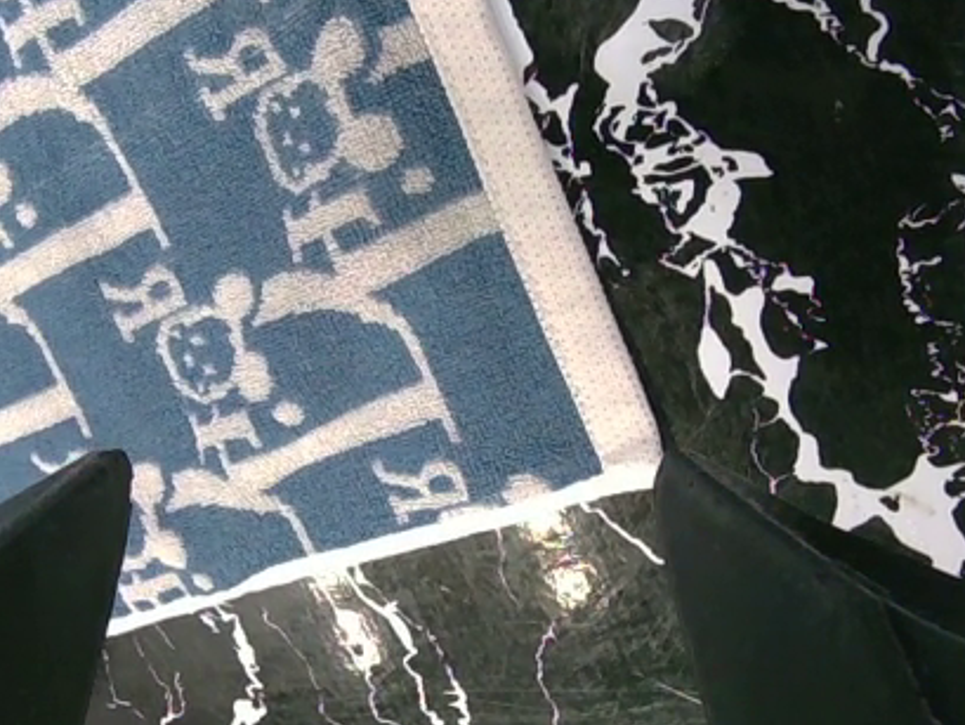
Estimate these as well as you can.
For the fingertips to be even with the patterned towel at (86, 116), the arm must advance 11.5 centimeters.
